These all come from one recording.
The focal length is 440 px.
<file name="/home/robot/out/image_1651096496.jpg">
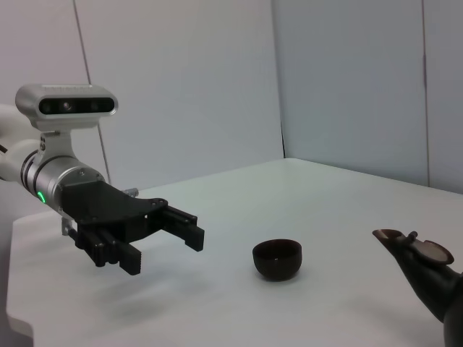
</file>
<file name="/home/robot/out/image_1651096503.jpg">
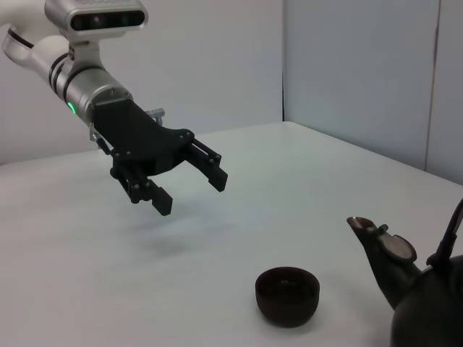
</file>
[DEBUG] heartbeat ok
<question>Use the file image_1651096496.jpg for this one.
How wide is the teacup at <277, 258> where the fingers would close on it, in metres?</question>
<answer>0.049m</answer>
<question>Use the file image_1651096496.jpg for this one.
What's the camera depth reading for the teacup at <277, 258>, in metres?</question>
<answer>0.472m</answer>
